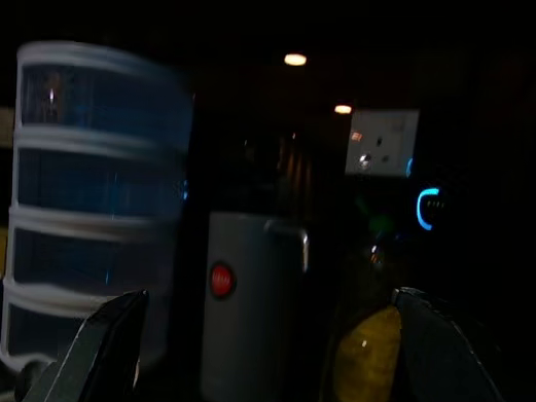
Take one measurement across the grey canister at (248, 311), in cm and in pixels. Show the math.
Actual size ≈ 11.2 cm
Endpoints: (205, 309), (294, 314)
Apparent size = √((294 − 205)² + (314 − 309)²) = 89 px
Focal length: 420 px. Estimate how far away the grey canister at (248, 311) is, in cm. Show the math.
Depth = focal length × actual size ÷ apparent size = 420 × 11.2 ÷ 89 = 52.9 cm
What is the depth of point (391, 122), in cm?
52.0
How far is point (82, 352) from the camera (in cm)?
7.4
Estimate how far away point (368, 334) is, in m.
0.50
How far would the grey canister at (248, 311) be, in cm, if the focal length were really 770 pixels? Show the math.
Depth = focal length × actual size ÷ apparent size = 770 × 11.2 ÷ 89 = 96.9 cm
